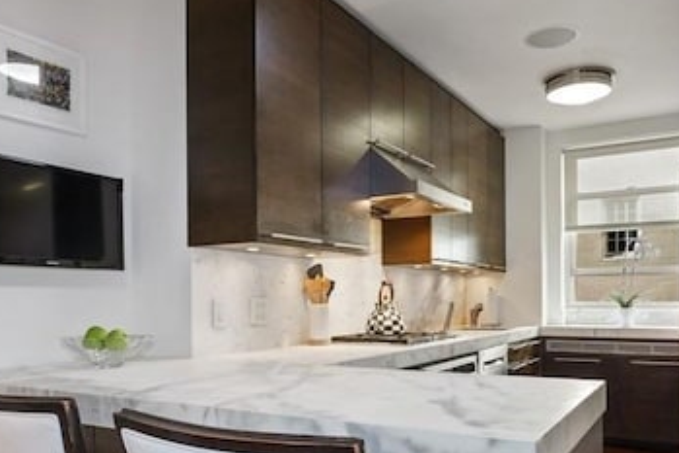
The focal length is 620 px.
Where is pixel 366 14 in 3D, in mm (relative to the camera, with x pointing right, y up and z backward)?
(133, 1010, -3126)

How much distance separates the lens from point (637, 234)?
16.4 ft

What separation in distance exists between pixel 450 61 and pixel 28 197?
2500 millimetres

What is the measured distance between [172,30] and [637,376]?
370 cm

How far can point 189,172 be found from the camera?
2531 millimetres

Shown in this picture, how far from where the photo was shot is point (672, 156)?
4953mm

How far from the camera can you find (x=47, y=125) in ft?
7.63

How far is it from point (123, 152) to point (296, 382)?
150cm

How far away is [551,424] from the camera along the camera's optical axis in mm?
976

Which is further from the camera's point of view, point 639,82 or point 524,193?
point 524,193

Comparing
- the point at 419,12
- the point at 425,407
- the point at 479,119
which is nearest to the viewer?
the point at 425,407

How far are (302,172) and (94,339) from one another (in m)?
1.08

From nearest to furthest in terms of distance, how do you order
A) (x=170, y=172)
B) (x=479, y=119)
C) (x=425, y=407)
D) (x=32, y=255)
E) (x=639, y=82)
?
(x=425, y=407)
(x=32, y=255)
(x=170, y=172)
(x=639, y=82)
(x=479, y=119)

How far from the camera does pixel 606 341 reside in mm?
4430

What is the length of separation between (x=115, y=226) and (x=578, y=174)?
13.4 feet

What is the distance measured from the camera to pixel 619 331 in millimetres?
4360

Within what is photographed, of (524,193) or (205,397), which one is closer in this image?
(205,397)

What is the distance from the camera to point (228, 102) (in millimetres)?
2442

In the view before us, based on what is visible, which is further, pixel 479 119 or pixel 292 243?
pixel 479 119

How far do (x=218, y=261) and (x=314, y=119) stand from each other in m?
0.74

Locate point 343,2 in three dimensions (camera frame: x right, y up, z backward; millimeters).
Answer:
(19, 1023, -3005)

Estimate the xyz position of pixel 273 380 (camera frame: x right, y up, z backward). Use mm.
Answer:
(-178, -416, -1634)

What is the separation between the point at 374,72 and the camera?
3.28 metres
